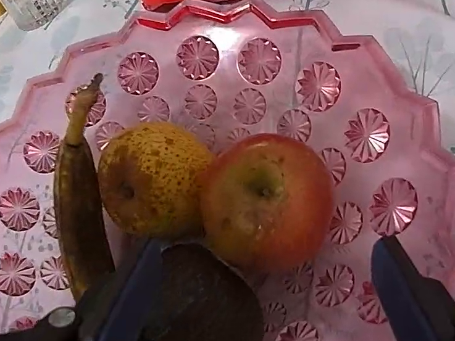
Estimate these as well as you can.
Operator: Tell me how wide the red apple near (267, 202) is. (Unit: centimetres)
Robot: About 6.1 centimetres, judging by the image.
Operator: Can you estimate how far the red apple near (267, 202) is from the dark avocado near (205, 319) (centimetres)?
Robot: My estimate is 5.6 centimetres.
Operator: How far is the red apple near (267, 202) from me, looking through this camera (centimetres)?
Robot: It's 15.8 centimetres away.
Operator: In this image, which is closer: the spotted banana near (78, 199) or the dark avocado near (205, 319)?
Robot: The dark avocado is nearer.
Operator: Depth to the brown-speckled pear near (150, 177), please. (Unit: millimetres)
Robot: Around 180 millimetres.
